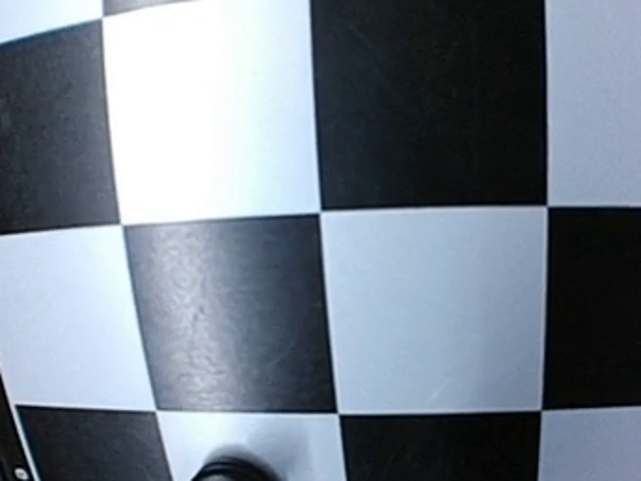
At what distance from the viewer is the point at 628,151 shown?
78 millimetres

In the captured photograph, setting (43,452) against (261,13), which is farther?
(43,452)

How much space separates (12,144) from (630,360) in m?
0.10

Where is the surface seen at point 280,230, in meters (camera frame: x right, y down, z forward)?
(-0.006, -0.001, 0.091)

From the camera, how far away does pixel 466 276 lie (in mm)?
87

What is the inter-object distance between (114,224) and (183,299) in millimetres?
16

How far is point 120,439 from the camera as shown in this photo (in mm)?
105

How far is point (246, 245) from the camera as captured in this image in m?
0.09

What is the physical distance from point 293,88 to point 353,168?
0.045ft

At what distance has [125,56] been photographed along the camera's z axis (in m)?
0.09

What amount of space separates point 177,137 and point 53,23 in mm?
29

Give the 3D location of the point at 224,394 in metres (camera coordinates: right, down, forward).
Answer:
(-0.016, 0.024, 0.099)

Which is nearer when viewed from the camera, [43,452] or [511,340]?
[511,340]

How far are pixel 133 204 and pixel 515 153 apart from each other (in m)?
0.06

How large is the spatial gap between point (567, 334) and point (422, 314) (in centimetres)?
2.2

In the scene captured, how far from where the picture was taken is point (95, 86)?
9.1 centimetres

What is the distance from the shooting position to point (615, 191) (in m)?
0.08

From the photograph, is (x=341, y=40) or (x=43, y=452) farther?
(x=43, y=452)

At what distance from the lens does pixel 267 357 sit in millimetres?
95

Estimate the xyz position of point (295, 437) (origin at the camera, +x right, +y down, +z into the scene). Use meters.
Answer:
(-0.004, 0.031, 0.098)

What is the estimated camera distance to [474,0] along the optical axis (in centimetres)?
7.8
